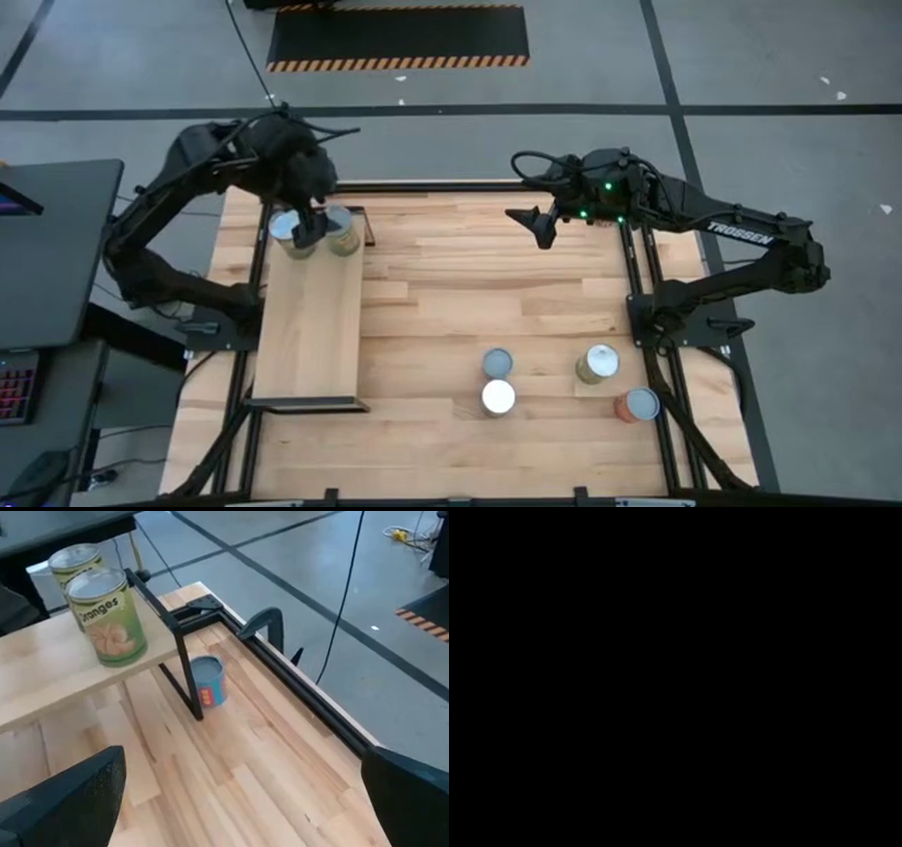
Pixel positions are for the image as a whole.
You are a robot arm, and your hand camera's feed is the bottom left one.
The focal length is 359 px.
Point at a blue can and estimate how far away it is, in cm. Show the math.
Position in the image: (209, 681)
Edge pixels: (204, 655), (215, 705)
Apparent size = √((215 − 204)² + (705 − 655)²) = 51 px
Actual size ≈ 8.3 cm
Distance from the camera = focal length × actual size / apparent size = 359 × 8.3 / 51 = 58.4 cm
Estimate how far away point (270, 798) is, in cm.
45.6
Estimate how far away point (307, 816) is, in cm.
43.3
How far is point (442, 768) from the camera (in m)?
1.405
